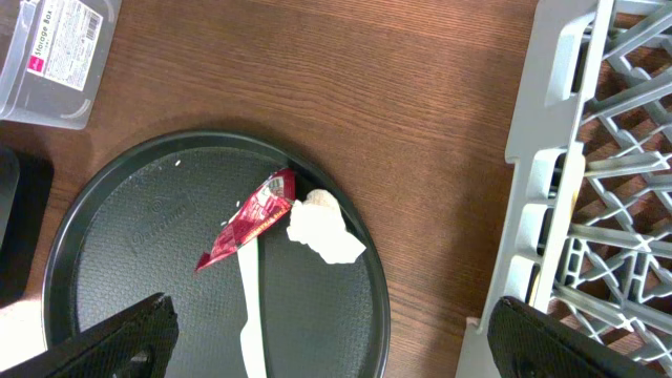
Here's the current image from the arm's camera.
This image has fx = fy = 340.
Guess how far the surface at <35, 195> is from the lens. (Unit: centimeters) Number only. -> 36.8
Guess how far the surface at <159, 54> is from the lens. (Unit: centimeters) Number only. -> 37.6
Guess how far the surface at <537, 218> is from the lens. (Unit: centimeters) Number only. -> 25.3
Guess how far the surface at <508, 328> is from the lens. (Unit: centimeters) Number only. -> 8.6
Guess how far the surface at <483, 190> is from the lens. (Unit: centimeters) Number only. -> 32.1
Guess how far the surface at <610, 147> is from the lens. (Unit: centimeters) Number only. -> 30.3
